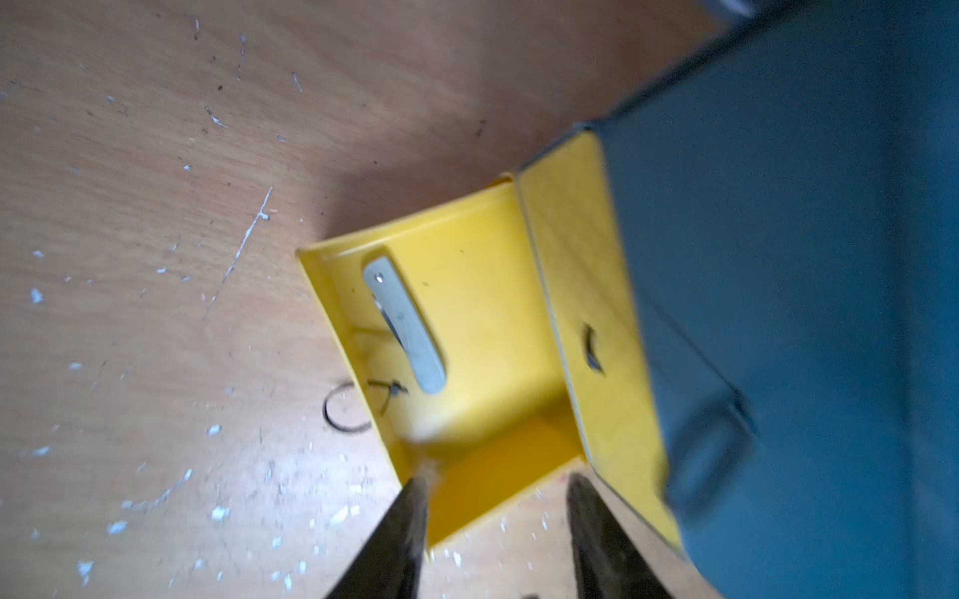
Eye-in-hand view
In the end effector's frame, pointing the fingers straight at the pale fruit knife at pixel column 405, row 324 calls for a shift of 0.060 m left and 0.038 m down.
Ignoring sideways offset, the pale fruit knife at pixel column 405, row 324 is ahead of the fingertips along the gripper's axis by 0.150 m.
